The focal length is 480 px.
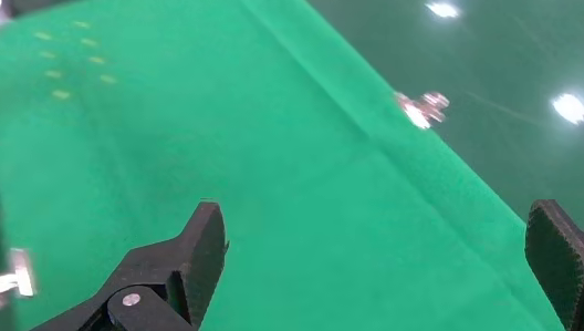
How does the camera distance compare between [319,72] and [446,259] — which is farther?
[319,72]

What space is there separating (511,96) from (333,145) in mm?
275

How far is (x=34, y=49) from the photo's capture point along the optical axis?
0.945 m

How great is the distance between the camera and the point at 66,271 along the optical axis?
0.615 m

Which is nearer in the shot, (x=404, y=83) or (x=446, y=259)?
(x=446, y=259)

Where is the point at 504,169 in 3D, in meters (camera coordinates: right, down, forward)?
(0.280, 0.005, 0.606)

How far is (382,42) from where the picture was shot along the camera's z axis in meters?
0.816

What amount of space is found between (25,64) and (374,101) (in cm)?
62.9

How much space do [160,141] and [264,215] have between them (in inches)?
8.69

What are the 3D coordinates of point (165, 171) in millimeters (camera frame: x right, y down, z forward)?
(-175, 9, 699)

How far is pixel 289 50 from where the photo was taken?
0.831 meters

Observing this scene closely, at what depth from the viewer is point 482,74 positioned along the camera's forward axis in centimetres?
72.5

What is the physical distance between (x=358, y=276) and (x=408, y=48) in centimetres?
42.6

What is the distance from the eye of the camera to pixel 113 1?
1010mm

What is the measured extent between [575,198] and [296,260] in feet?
1.155

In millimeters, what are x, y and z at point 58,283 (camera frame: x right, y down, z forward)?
(-280, 143, 607)

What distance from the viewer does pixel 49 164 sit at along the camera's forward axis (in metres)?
0.741

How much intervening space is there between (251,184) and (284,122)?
118mm

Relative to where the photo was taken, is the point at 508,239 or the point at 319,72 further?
the point at 319,72

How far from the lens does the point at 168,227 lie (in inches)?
25.00

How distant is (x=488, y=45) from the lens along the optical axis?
0.766 metres
